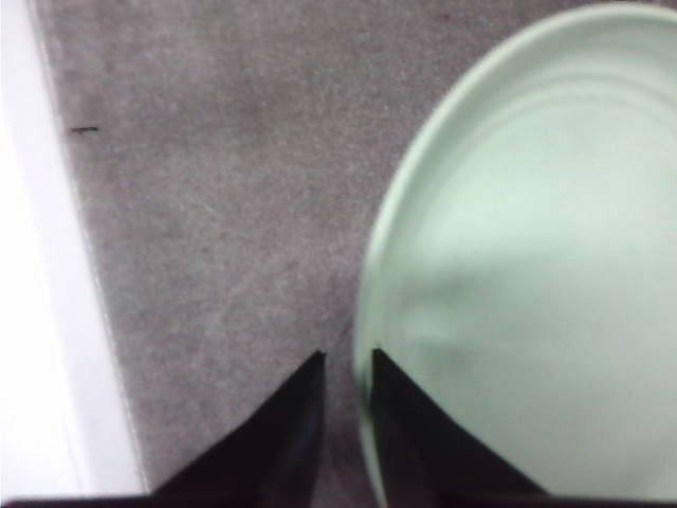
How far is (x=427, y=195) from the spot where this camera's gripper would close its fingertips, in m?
0.056

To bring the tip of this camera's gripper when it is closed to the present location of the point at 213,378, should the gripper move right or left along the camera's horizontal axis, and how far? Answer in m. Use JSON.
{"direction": "left", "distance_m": 0.049}

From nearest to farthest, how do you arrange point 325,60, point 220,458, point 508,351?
point 220,458
point 508,351
point 325,60

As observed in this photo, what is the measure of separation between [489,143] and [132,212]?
12.2 cm

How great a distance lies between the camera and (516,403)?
16.0 centimetres

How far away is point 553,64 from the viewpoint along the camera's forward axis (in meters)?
0.149

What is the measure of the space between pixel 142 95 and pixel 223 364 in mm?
99

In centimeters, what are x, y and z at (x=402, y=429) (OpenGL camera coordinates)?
(1.0, -3.1, -8.3)

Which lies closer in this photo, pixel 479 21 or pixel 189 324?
pixel 189 324

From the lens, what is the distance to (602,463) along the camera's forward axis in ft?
0.543

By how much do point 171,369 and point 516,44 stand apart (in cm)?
17.8

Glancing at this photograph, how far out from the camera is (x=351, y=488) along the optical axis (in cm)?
17.7

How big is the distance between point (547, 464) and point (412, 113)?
134 millimetres

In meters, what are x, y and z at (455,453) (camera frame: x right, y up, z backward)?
(0.017, -0.032, -0.075)

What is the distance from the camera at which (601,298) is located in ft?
0.545

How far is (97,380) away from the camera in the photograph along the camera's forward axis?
0.164 meters

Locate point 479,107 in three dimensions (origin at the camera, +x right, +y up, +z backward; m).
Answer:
(0.040, 0.044, -0.144)

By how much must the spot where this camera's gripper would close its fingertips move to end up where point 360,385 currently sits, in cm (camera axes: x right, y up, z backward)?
(0.3, -0.8, -1.1)

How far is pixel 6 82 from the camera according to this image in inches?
6.35

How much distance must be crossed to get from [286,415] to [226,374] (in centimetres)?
9.0

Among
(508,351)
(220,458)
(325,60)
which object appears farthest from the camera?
(325,60)

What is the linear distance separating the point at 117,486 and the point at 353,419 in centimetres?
8.4

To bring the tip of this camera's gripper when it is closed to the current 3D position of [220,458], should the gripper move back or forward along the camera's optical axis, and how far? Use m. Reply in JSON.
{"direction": "back", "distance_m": 0.048}

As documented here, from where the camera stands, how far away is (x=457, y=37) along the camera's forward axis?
190 millimetres

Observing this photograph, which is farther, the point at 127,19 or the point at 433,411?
the point at 127,19

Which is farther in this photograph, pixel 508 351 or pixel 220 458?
pixel 508 351

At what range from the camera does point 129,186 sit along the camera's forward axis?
0.549 ft
